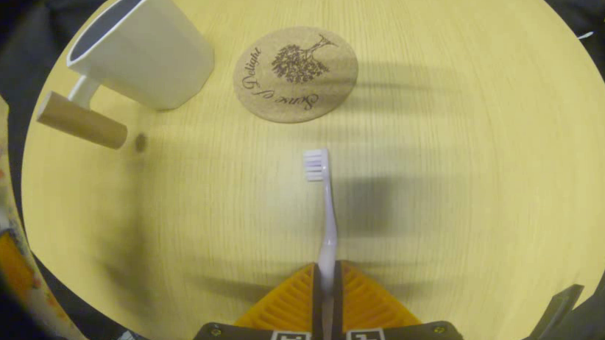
From where this photo was taken, how far away is the toothbrush at pixel (328, 252), in centimetres? Just the number.
Answer:
13.1
Pixel (333, 12) — depth, in centimetres? Just the number.
Answer:
16.4
For this image, determine the depth of pixel (428, 331). Use centimetres. Just the number.
Answer:
5.8
farther from camera: pixel (213, 144) or pixel (264, 312)?
Answer:
pixel (213, 144)
Give me the depth of pixel (423, 257). Use centimetres. Just the number.
Answer:
12.5
Who is nearer to the camera, pixel (112, 168) or pixel (521, 246)?
Answer:
pixel (521, 246)
